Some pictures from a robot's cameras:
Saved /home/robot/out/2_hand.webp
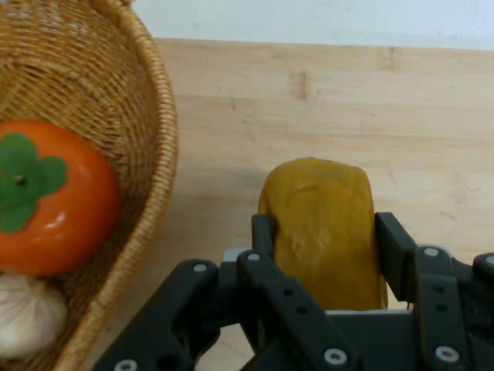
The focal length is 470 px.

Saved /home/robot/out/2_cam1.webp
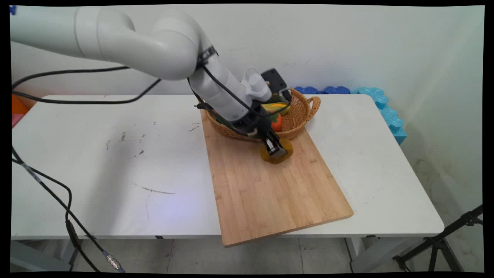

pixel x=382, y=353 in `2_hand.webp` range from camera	10.2cm.
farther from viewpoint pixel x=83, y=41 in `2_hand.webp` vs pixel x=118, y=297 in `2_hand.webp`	Pixel x=83, y=41 in `2_hand.webp`.
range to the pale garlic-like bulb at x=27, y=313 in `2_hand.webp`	25.4cm.
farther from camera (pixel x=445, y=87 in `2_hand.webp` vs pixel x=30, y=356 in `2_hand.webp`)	Pixel x=445, y=87 in `2_hand.webp`.
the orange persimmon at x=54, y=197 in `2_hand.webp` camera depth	24.6cm.
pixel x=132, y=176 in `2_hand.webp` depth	31.4cm.
